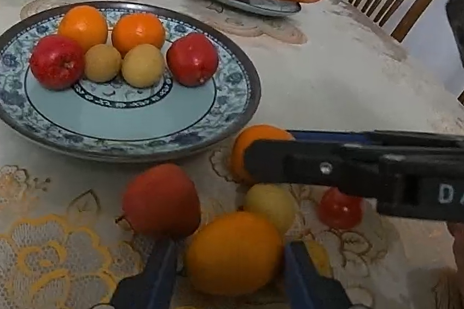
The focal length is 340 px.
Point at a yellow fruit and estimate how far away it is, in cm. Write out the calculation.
Position in the image: (270, 206)
Endpoints: (249, 188), (295, 220)
Apparent span = sqrt((295 - 249)^2 + (220 - 188)^2) = 56 px
True span: about 2.5 cm
Distance from the camera = focal length * true span / apparent span = 340 * 2.5 / 56 = 15.2 cm
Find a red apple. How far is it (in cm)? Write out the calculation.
Position in the image: (161, 200)
Endpoints: (121, 205), (198, 198)
Apparent span = sqrt((198 - 121)^2 + (205 - 198)^2) = 77 px
True span: about 3.0 cm
Distance from the camera = focal length * true span / apparent span = 340 * 3.0 / 77 = 13.2 cm
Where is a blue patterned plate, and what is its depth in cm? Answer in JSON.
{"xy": [60, 124], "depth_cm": 15.7}
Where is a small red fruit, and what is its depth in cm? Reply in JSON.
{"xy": [342, 208], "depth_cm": 16.0}
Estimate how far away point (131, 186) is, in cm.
12.6
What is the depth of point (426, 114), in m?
0.33
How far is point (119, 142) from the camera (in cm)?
16.0
